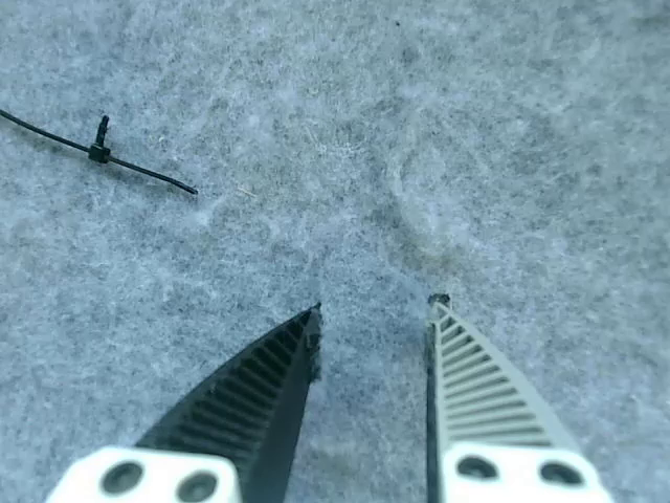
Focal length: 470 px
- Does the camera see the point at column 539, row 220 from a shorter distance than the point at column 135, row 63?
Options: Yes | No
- Yes
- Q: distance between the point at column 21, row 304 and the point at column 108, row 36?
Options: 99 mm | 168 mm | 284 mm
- 99 mm
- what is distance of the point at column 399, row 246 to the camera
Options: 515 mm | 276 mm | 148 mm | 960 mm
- 148 mm
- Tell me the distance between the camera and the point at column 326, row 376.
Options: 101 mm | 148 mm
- 148 mm
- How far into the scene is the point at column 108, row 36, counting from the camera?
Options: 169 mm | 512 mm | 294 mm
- 169 mm
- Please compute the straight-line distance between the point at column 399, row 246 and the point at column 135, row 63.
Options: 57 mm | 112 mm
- 112 mm
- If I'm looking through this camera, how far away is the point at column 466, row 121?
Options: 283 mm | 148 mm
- 148 mm
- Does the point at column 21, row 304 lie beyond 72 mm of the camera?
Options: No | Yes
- Yes
